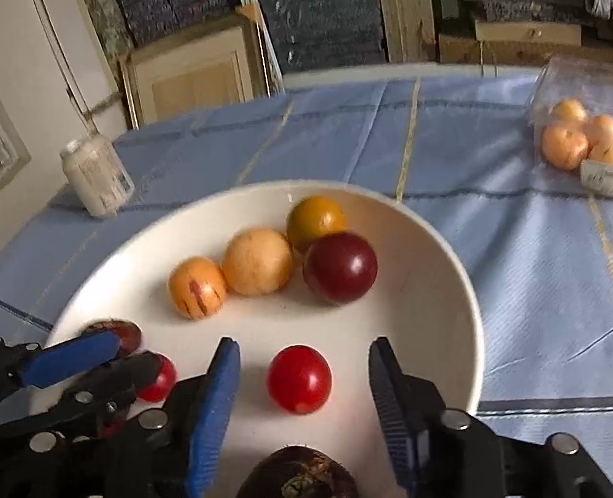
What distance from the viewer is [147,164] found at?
46.1cm

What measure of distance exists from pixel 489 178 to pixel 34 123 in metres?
1.433

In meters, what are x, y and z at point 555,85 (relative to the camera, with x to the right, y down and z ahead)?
(0.215, -0.142, 0.251)

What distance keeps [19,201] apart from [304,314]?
4.287 ft

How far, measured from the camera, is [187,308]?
216 mm

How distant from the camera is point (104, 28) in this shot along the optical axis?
3.944ft

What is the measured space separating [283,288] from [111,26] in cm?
160.0

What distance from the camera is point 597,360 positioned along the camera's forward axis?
0.473 ft

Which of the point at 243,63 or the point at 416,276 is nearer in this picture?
the point at 416,276

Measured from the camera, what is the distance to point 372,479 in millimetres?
129

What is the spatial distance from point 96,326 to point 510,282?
24.8cm

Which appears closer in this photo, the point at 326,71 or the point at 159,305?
the point at 159,305

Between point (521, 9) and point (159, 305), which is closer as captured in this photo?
point (159, 305)

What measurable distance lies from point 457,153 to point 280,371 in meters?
0.244

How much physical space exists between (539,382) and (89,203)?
1.440 ft

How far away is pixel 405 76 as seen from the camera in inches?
42.68

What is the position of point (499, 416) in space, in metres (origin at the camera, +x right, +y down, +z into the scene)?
(0.089, 0.077, 0.145)

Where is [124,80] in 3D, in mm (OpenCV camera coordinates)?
(-738, -689, 1295)

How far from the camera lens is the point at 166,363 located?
0.182m

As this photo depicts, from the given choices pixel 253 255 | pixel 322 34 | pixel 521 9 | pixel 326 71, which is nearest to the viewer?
pixel 253 255

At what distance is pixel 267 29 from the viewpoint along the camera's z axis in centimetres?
112.4

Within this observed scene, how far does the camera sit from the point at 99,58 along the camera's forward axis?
1227 mm

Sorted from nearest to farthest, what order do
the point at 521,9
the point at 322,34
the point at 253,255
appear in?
the point at 253,255
the point at 521,9
the point at 322,34
